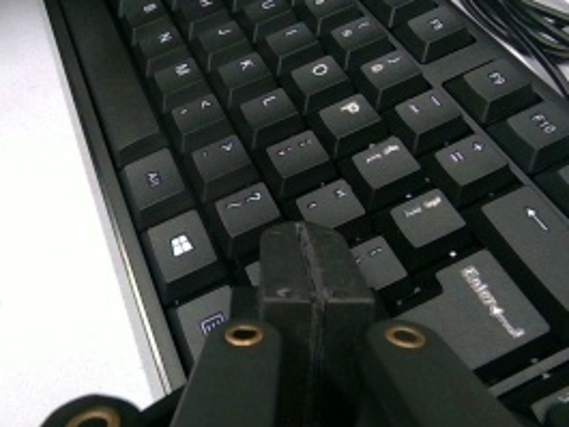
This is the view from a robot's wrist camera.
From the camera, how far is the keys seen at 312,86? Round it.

14 centimetres.

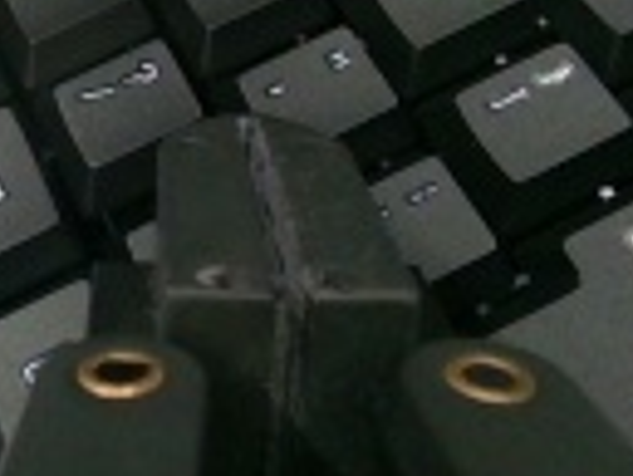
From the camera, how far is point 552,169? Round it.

11 centimetres.

